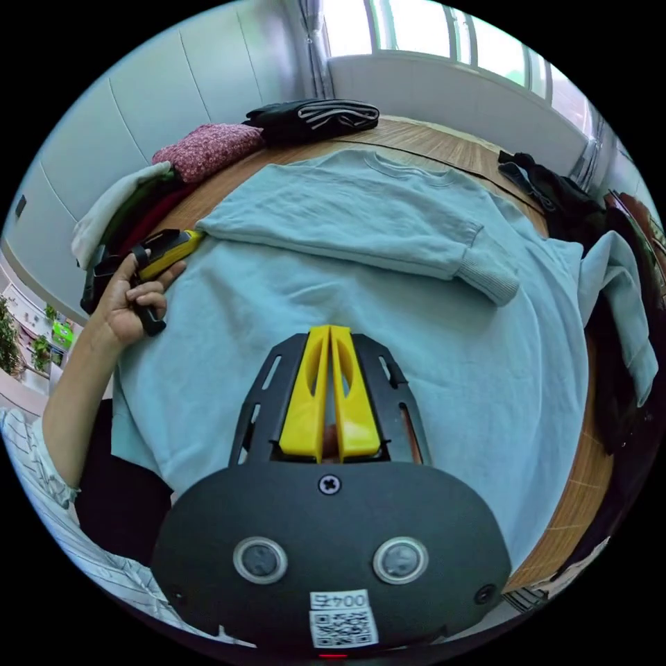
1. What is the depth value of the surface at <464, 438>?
5.5in
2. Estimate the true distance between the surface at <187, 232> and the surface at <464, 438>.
20.0in
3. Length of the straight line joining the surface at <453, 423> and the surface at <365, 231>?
10.1in
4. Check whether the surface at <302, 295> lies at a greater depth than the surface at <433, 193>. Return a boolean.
False
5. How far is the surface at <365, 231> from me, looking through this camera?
9.7in
